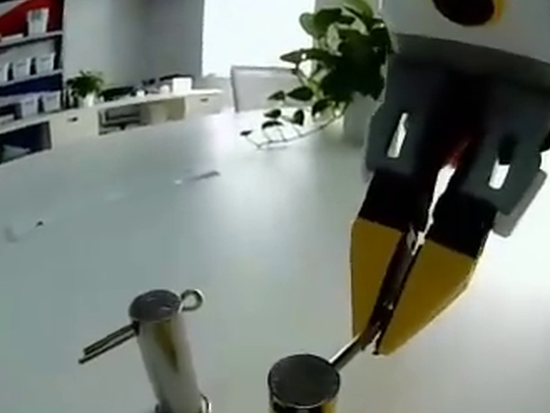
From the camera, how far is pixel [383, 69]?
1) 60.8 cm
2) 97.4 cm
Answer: 1
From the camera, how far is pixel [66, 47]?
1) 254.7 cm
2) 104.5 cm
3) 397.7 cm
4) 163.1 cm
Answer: 3
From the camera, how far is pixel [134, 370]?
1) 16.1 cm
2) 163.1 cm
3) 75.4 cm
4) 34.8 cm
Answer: 1
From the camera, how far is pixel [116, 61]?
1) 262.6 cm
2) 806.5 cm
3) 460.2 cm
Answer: 3
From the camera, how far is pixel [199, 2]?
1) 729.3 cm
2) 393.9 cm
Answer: 2
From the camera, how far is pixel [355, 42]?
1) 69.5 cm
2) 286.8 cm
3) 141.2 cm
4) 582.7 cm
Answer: 1
